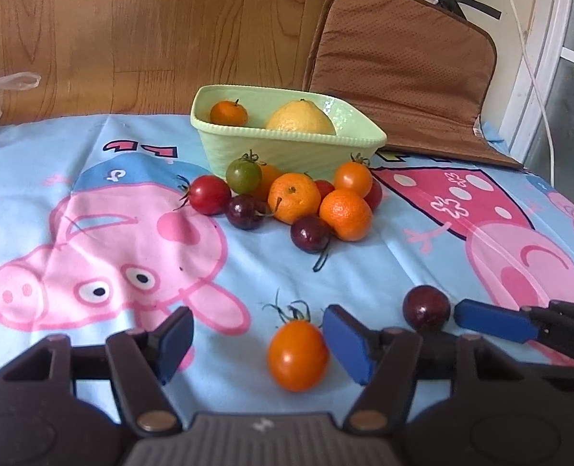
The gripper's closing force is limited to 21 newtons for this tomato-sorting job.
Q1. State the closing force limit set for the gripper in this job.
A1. The gripper's closing force is limited to 21 newtons.

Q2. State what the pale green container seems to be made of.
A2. The pale green container seems to be made of plastic.

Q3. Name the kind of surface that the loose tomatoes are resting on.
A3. A table covered with a cloth

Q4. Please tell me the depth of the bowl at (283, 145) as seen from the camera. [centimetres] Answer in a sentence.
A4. Seen from the camera, the bowl at (283, 145) lies at a depth of 27.0 cm.

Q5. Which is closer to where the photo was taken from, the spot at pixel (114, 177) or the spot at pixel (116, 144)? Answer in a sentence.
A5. Between the spot at pixel (114, 177) and the spot at pixel (116, 144), the one more in the foreground is the spot at pixel (114, 177).

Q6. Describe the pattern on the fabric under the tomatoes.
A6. Pink cartoon pig shapes on light blue

